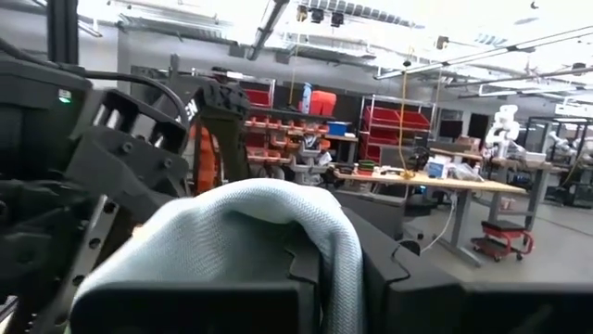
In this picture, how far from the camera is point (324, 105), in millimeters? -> 2430
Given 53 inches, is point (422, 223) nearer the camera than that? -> no
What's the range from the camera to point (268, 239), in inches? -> 3.3
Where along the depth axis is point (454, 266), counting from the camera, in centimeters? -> 264.6
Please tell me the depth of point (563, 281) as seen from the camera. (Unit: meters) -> 2.550
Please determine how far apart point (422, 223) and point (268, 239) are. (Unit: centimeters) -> 349.1
